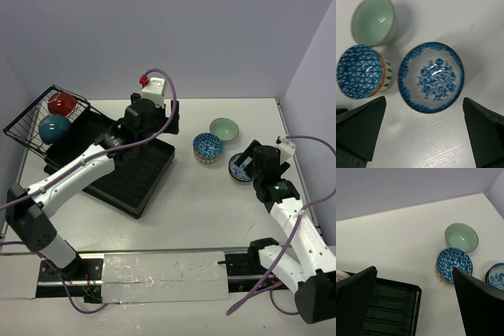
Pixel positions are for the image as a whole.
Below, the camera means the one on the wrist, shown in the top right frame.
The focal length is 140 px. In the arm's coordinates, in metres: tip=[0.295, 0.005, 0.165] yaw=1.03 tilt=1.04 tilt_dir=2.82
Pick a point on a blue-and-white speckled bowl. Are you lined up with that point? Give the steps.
Blue-and-white speckled bowl: at (431, 77)
Spot straight below the gripper: (445, 100)
Gap right in the image ≈ -0.032 m
Gap up in the image ≈ 0.046 m
Image right, in the arm's axes = (cos(yaw), sin(yaw)) = (cos(1.03), sin(1.03)) = (0.515, 0.857)
Image up, in the arm's axes = (-sin(yaw), cos(yaw)) = (-0.857, 0.515)
Move = gap right × image right + gap up × image up = -0.032 × (0.515, 0.857) + 0.046 × (-0.857, 0.515) = (-0.056, -0.004) m
Target = tip + move = (0.295, 0.005) + (-0.056, -0.004) = (0.239, 0.001) m
Distance to move = √((-0.056)² + (-0.004)²) = 0.056 m
Lined up (within 0.02 m)? 0.056 ≥ 0.02, so no
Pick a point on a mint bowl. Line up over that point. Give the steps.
Mint bowl: at (374, 21)
Spot straight below the gripper: (445, 100)
Gap right in the image ≈ -0.183 m
Gap up in the image ≈ 0.194 m
Image right, in the arm's axes = (cos(yaw), sin(yaw)) = (cos(1.03), sin(1.03)) = (0.515, 0.857)
Image up, in the arm's axes = (-sin(yaw), cos(yaw)) = (-0.857, 0.515)
Move = gap right × image right + gap up × image up = -0.183 × (0.515, 0.857) + 0.194 × (-0.857, 0.515) = (-0.261, -0.057) m
Target = tip + move = (0.295, 0.005) + (-0.261, -0.057) = (0.034, -0.052) m
Distance to move = √((-0.261)² + (-0.057)²) = 0.267 m
Lined up before the move (within 0.02 m)? 0.267 ≥ 0.02, so no
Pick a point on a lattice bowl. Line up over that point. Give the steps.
Lattice bowl: at (359, 71)
Spot straight below the gripper: (445, 100)
Gap right in the image ≈ -0.219 m
Gap up in the image ≈ 0.071 m
Image right, in the arm's axes = (cos(yaw), sin(yaw)) = (cos(1.03), sin(1.03)) = (0.515, 0.857)
Image up, in the arm's axes = (-sin(yaw), cos(yaw)) = (-0.857, 0.515)
Move = gap right × image right + gap up × image up = -0.219 × (0.515, 0.857) + 0.071 × (-0.857, 0.515) = (-0.174, -0.151) m
Target = tip + move = (0.295, 0.005) + (-0.174, -0.151) = (0.121, -0.146) m
Distance to move = √((-0.174)² + (-0.151)²) = 0.230 m
Lined up before the move (within 0.02 m)? 0.230 ≥ 0.02, so no
